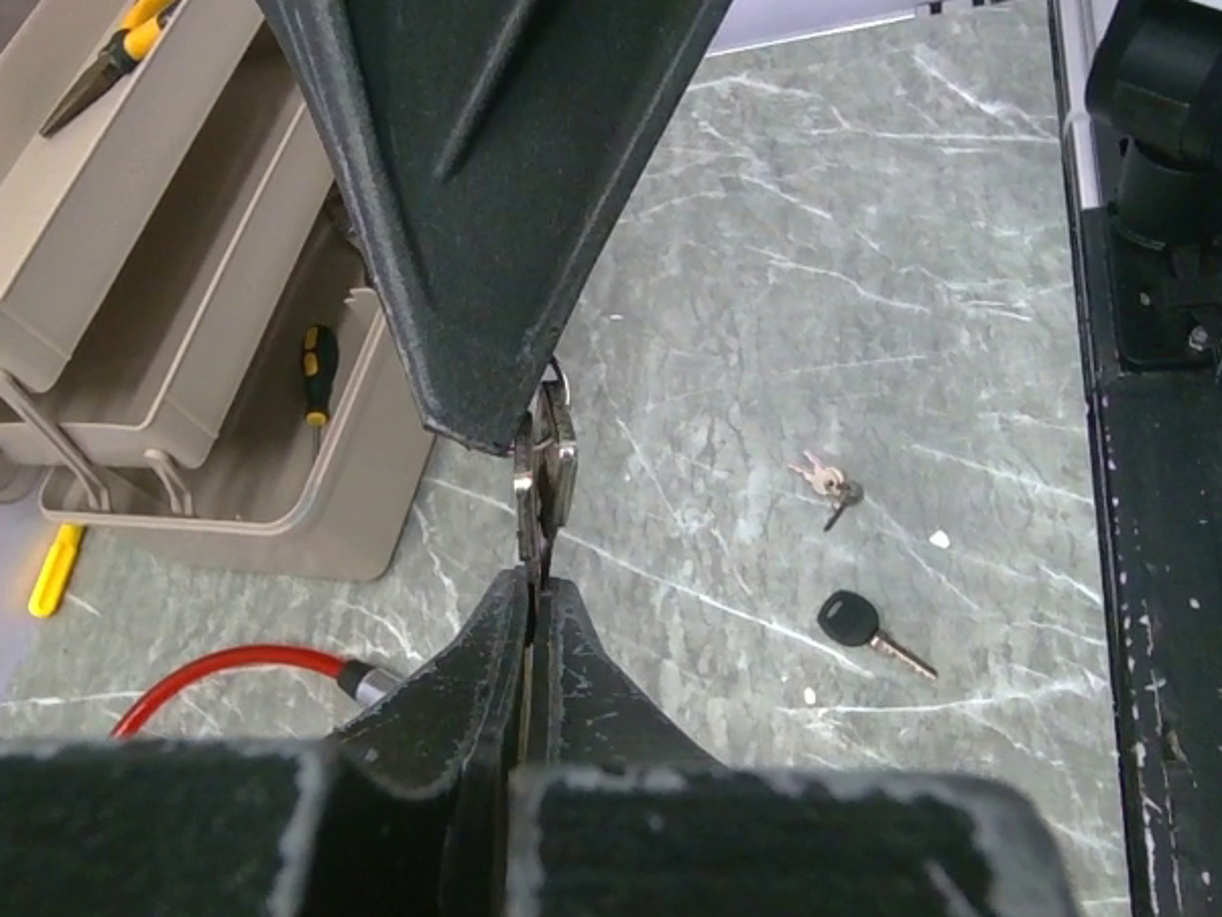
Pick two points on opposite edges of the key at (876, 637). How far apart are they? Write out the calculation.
Physical size: about 6.2 cm
Opposite edges: (826, 604), (936, 677)
Size in pixels = sqrt((936 - 826)^2 + (677 - 604)^2) = 132 px
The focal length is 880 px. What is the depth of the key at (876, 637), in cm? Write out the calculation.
Distance = focal length * physical size / size in pixels = 880 * 6.2 / 132 = 41.3 cm
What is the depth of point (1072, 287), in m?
0.496
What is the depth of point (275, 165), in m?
0.518
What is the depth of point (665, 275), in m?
0.607
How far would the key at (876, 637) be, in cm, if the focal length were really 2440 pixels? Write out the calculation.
Distance = focal length * physical size / size in pixels = 2440 * 6.2 / 132 = 114.6 cm
